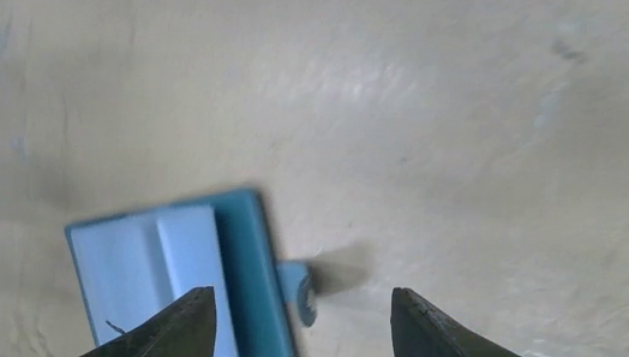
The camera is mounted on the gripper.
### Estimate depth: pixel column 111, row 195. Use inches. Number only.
12.7

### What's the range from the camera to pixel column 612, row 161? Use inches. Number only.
7.8

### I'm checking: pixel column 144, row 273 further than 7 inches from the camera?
yes

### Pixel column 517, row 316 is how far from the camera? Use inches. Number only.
8.7

